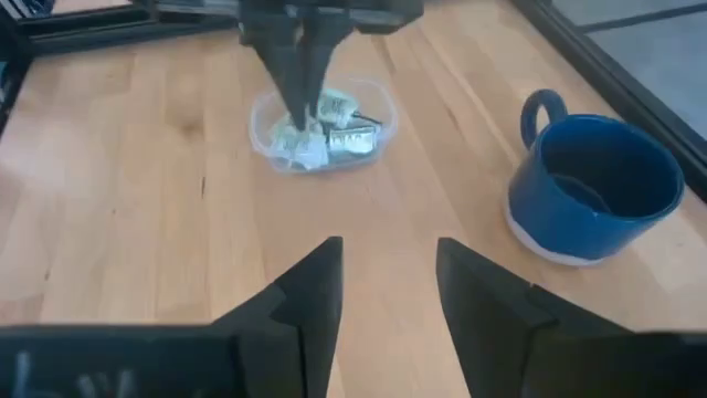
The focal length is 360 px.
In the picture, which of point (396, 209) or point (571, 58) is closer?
point (396, 209)

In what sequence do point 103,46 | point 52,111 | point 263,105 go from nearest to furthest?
point 263,105, point 52,111, point 103,46

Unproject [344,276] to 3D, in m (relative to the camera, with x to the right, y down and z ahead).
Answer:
(-0.006, 0.068, 0.305)

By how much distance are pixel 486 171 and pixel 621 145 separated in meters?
0.113

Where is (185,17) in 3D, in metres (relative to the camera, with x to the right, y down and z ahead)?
(-0.115, -0.125, 0.246)

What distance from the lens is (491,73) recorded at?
45.2 cm

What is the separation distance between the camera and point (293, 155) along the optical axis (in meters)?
0.353

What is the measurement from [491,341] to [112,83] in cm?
54.5

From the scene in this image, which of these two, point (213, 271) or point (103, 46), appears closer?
point (213, 271)

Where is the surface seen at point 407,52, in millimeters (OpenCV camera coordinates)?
(74, -194, 480)

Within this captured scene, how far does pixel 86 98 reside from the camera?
0.445 meters

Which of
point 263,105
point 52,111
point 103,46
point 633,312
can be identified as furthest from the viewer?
point 103,46

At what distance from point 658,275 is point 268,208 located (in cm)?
34.5

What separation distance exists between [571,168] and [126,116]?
0.484m

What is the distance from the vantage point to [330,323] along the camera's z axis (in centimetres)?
8.3

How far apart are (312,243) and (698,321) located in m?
0.313

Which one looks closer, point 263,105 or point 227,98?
point 263,105

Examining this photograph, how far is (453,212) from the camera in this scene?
0.338 m

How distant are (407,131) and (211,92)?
0.247 meters

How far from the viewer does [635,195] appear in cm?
28.5

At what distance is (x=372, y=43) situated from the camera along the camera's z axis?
493 mm

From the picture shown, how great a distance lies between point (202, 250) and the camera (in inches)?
12.71

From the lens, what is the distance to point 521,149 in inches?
14.99
